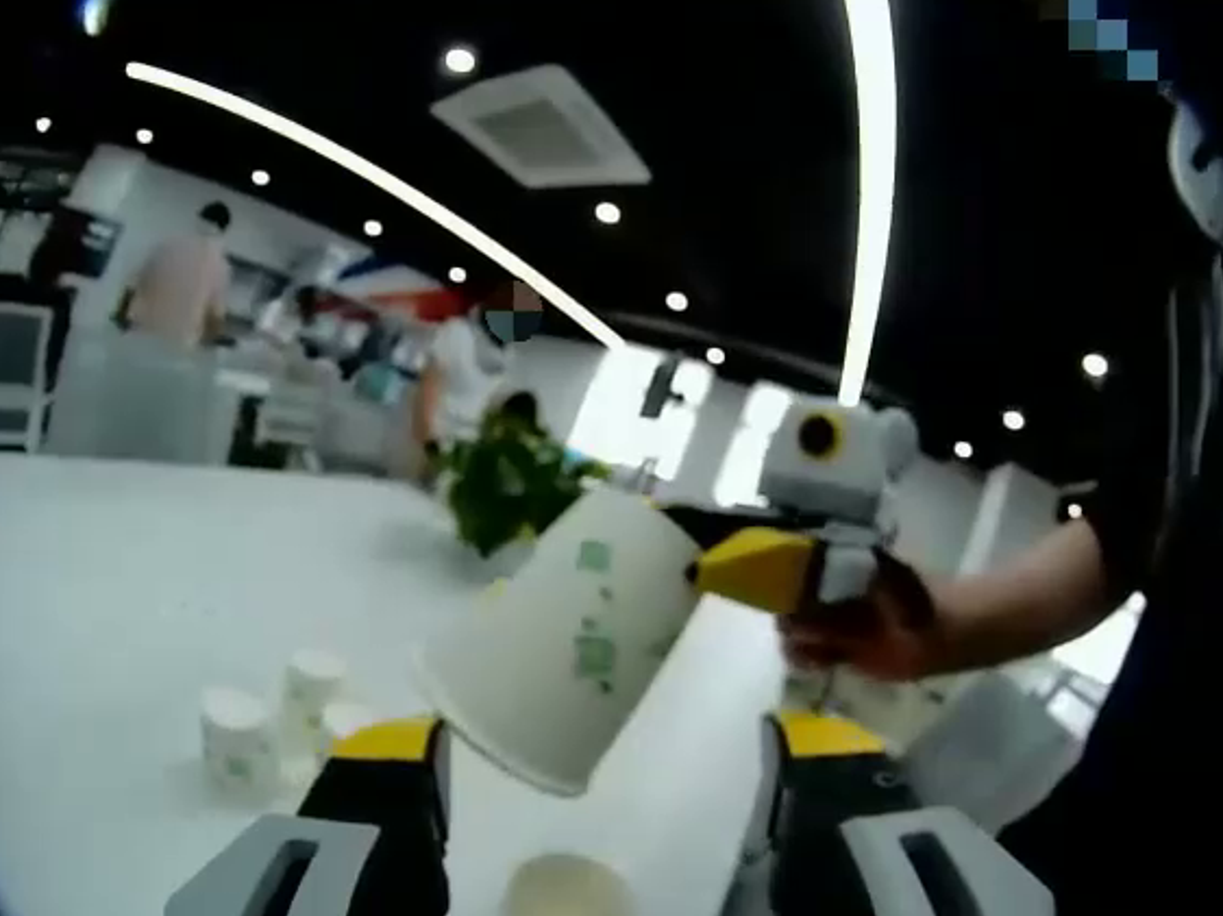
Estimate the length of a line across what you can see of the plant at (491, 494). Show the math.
True size ≈ 24.1 cm
Endpoints: (457, 525), (553, 440)
Size in pixels = √((553 − 457)² + (525 − 440)²) = 128 px
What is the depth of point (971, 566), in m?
3.594
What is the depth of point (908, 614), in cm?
20.8
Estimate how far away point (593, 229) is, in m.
3.564
